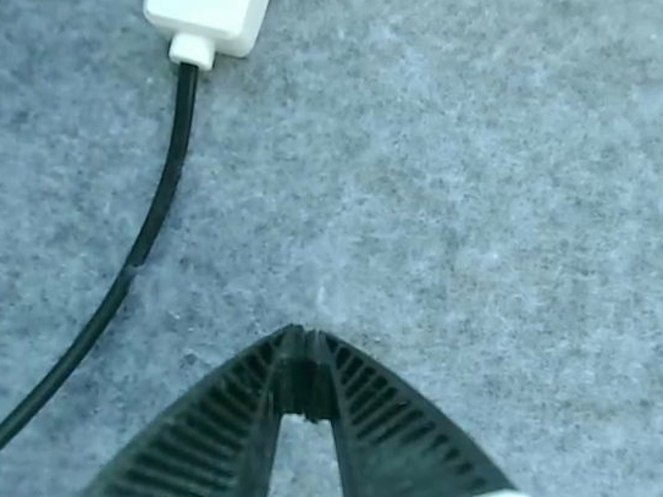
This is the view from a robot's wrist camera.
the spot at <626, 20> depth (meters) = 0.16
the spot at <0, 10> observed depth (meters) = 0.16
direct distance the spot at <626, 20>–the spot at <0, 10> (meters) = 0.19
the spot at <362, 484> camera depth (meters) = 0.08
the spot at <478, 82> distance from viewpoint (meters) = 0.16
the spot at <528, 132> depth (meters) = 0.16
